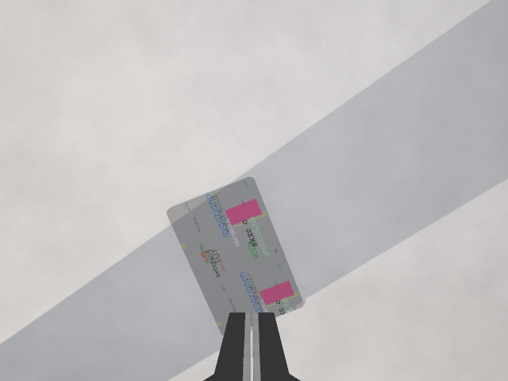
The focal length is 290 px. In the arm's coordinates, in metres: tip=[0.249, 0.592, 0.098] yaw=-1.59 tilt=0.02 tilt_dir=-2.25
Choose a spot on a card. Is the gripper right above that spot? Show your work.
Card: at (235, 252)
Going straight down, the gripper lands at: (250, 269)
Offset right in the image ≈ -0.009 m
Offset up in the image ≈ 0.011 m
Image right, in the arm's axes = (cos(yaw), sin(yaw)) = (cos(-1.59), sin(-1.59)) = (-0.019, -1.000)
Image up, in the arm's axes = (-sin(yaw), cos(yaw)) = (1.000, -0.019)
Move = offset right × image right + offset up × image up = -0.009 × (-0.019, -1.000) + 0.011 × (1.000, -0.019) = (0.011, 0.009) m
New position = tip + move = (0.249, 0.592) + (0.011, 0.009) = (0.260, 0.601) m
Length of the move = √(0.011² + 0.009²) = 0.014 m
Lined up (within 0.02 m)? 0.014 < 0.02, so yes
